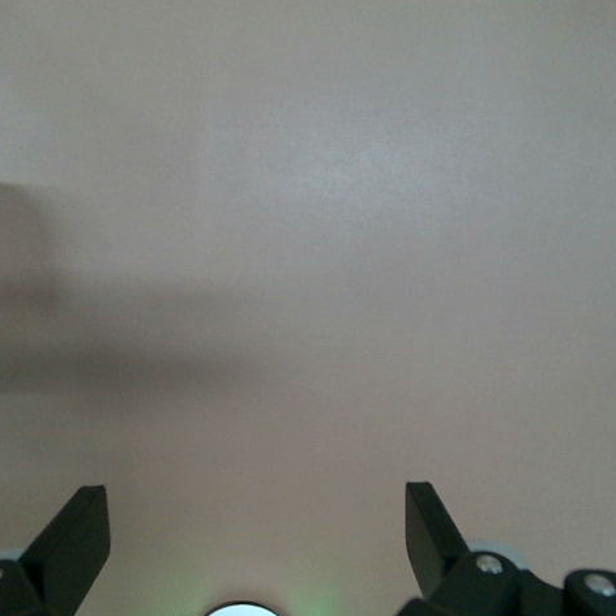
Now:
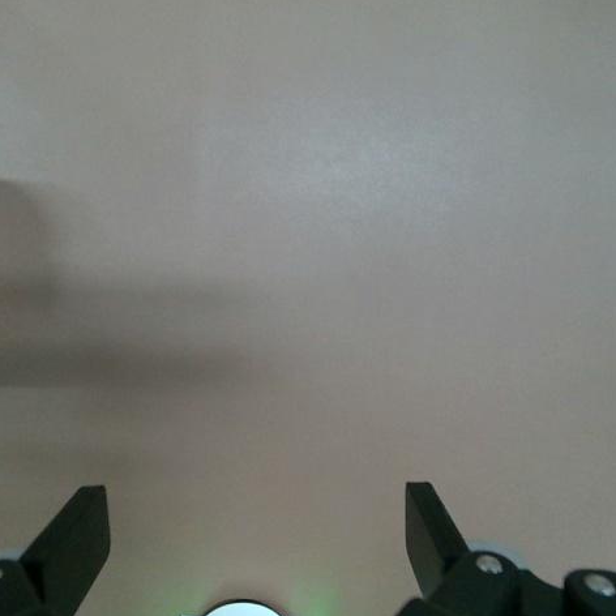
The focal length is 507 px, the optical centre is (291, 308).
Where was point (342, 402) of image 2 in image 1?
[342, 404]
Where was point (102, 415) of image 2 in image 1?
[103, 418]
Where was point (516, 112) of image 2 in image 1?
[515, 115]
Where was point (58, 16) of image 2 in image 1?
[58, 20]
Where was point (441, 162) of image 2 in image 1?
[441, 165]
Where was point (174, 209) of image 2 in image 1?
[174, 212]
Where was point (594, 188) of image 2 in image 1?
[593, 191]
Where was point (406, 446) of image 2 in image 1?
[406, 448]
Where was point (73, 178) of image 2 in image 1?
[74, 181]
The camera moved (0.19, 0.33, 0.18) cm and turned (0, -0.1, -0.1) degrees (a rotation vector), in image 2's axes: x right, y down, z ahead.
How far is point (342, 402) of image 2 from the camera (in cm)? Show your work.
Match in image 1: (342, 404)
Lens distortion: small
With the camera's turn undone = (342, 404) rotated by (0, 0.1, 0.1) degrees = (343, 404)
Disparity in y = 404 - 402 = 2 px, too small to triangulate
Estimated depth ≈ 66.1 cm
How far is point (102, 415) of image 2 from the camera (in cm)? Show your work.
Match in image 1: (103, 418)
Lens distortion: small
With the camera's turn undone = (103, 418) rotated by (0, 0.1, 0.1) degrees = (104, 418)
Disparity in y = 418 - 415 = 3 px, too small to triangulate
Estimated depth ≈ 65.3 cm
